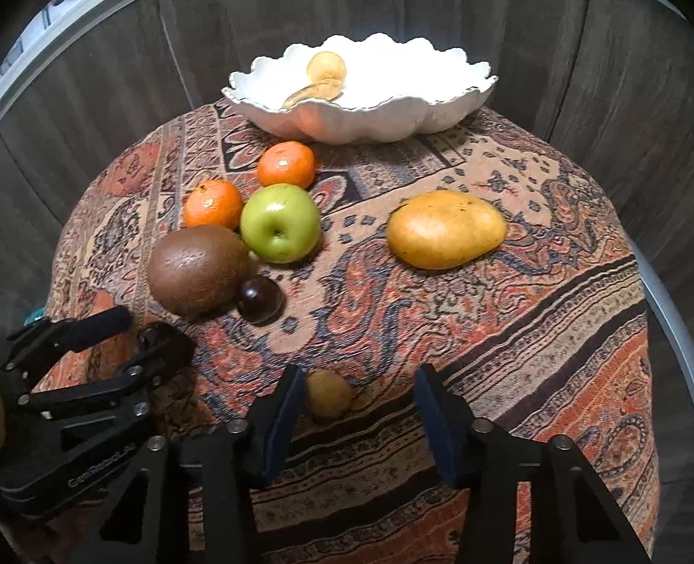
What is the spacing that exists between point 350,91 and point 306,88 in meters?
0.077

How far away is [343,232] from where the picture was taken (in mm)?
189

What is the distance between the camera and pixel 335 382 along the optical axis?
0.121m

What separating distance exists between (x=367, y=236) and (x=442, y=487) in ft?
0.502

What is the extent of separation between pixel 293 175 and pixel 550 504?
221 millimetres

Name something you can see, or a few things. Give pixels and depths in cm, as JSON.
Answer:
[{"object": "mango", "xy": [447, 230], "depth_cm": 14.2}, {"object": "small yellow fruit", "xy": [328, 394], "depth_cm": 11.9}]

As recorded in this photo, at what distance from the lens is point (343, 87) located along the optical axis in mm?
311

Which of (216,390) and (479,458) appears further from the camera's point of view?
(216,390)

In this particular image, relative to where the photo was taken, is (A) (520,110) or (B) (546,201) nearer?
(B) (546,201)

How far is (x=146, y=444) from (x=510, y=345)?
0.560 ft

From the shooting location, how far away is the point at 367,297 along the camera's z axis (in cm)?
16.1

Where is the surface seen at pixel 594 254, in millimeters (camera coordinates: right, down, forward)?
(194, -25, 162)

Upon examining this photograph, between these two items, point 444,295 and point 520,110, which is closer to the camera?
point 444,295

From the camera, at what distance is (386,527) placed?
0.094 m

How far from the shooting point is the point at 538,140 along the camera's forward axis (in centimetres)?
25.2

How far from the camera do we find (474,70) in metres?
0.236

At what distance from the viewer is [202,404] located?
0.434 ft

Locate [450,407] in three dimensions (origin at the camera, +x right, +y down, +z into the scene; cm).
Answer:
(3.4, 4.1, 8.3)
